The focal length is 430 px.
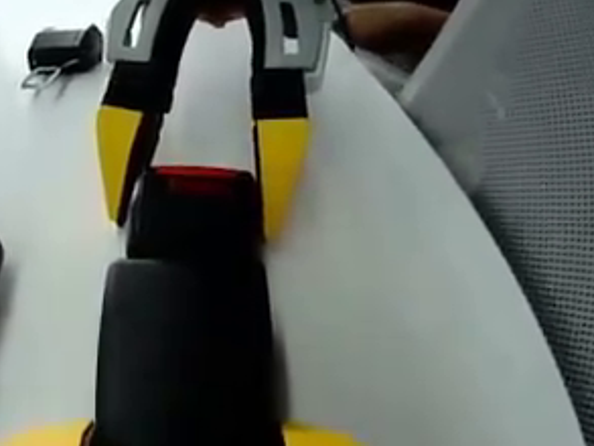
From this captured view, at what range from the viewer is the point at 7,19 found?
1.077 ft

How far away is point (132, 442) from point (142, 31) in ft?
0.528

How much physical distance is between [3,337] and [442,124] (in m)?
0.277

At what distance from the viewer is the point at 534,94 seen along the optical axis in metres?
0.212

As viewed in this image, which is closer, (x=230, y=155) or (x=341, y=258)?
(x=341, y=258)

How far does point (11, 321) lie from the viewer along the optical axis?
126 millimetres

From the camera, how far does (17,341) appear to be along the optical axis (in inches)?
4.79

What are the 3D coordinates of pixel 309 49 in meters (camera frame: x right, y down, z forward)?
(0.008, -0.072, 0.170)

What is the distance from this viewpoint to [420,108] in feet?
0.958

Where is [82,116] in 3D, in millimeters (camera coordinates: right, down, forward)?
(-122, -63, 220)

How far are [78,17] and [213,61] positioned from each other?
0.172m

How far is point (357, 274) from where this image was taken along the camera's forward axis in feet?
0.584

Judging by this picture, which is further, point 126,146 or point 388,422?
point 126,146

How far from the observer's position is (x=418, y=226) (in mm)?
208

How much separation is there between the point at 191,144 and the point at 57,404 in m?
0.147

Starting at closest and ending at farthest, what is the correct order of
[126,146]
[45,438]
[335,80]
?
1. [45,438]
2. [126,146]
3. [335,80]

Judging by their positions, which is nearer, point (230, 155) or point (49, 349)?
point (49, 349)

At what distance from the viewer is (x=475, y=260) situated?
200 millimetres

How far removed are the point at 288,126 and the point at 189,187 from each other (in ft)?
0.151

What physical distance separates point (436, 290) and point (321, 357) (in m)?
0.065

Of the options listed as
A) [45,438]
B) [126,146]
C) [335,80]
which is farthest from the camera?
[335,80]

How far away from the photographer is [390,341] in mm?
158

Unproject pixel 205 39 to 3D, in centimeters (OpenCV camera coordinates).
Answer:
(-6.8, -15.1, 32.2)
